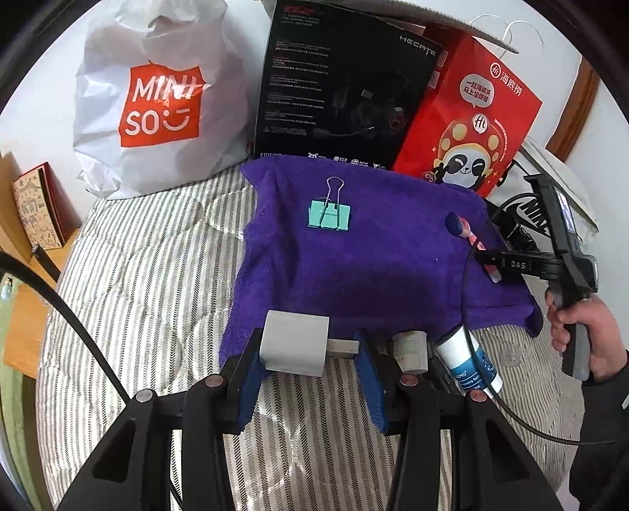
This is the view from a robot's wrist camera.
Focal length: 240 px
I want to know how far the teal binder clip at (x=329, y=214) is from the camera. Use millimetres. Number only.
Answer:
243
Tell me how far into the scene the white tube at (x=470, y=362) sits, measured from the camera. Use millimetres. Number only.
Answer:
161
Figure out whether the small white jar at (x=411, y=350) or the black headset box at (x=338, y=79) is nearer the camera.
Answer:
small white jar
Based on this photo, what's the distance between the black headset box at (x=338, y=79) and the purple towel at (x=354, y=252) (millimetres)? Number only.
Answer:
209
How far into the scene is the white charger plug at (x=295, y=342), counting from the camera (millimetres)? Number only.
Answer:
100
